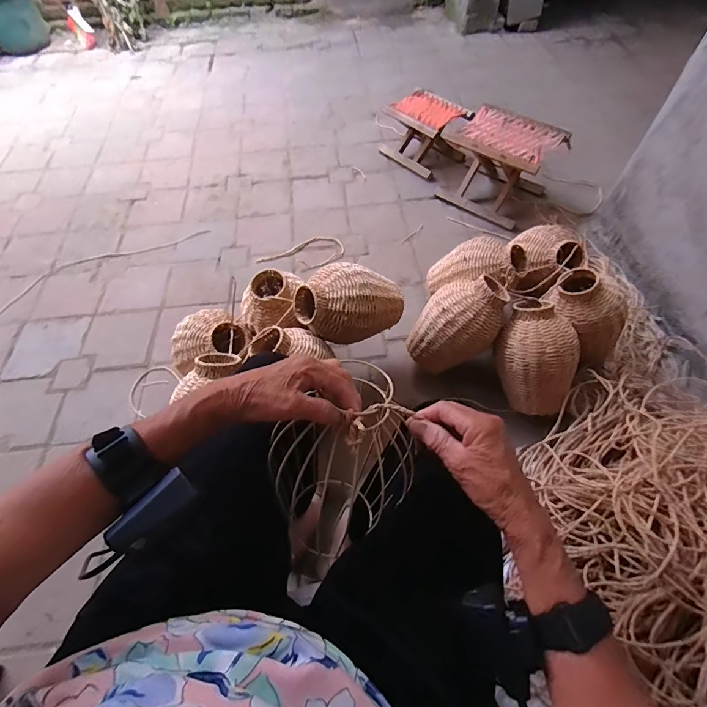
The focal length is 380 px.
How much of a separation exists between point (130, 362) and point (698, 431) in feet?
4.440

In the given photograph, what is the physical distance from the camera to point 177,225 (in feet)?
4.585

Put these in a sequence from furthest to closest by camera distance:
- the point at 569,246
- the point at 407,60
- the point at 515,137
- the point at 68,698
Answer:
1. the point at 407,60
2. the point at 515,137
3. the point at 569,246
4. the point at 68,698

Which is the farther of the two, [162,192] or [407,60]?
[407,60]

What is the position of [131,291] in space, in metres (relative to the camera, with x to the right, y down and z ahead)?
(-0.708, -0.198, 1.195)

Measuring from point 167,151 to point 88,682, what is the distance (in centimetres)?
188.7

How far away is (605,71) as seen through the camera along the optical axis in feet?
6.856

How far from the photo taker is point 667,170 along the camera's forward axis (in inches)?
40.46

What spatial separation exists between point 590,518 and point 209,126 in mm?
2050

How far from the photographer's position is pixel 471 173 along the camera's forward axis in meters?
1.368

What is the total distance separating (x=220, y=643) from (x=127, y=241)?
1.452 m

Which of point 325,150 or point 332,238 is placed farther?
point 325,150

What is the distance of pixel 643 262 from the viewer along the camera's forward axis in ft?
3.816

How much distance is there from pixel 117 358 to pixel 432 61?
225.8cm

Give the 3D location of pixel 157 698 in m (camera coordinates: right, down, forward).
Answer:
(-0.114, 0.201, 0.219)

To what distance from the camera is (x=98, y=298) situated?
3.904 ft

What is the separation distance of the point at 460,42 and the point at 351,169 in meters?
1.433

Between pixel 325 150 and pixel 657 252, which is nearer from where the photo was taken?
pixel 657 252

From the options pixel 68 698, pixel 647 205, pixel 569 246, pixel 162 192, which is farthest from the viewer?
pixel 162 192

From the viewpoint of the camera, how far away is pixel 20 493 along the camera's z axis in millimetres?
260

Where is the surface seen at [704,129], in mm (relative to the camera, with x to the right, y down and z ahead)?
(858, -548, 917)

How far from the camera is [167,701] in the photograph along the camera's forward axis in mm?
216

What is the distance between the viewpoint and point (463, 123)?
1303 millimetres
